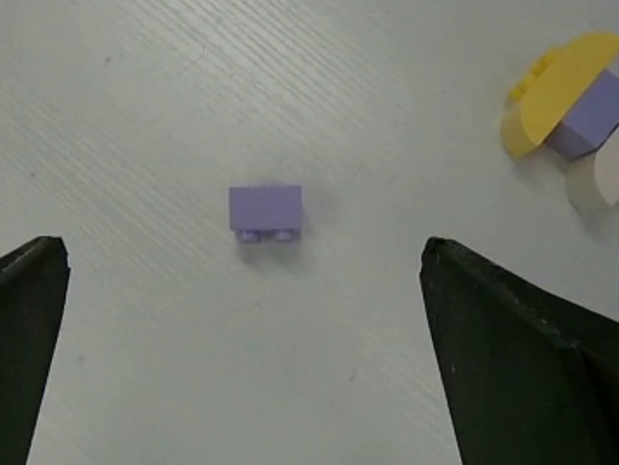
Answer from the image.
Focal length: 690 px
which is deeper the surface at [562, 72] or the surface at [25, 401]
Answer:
The surface at [562, 72] lies farther out.
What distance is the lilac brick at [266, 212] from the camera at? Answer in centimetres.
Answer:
The lilac brick at [266, 212] sits about 29.7cm away.
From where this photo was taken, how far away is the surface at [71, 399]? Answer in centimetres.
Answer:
About 31.9cm from the camera.
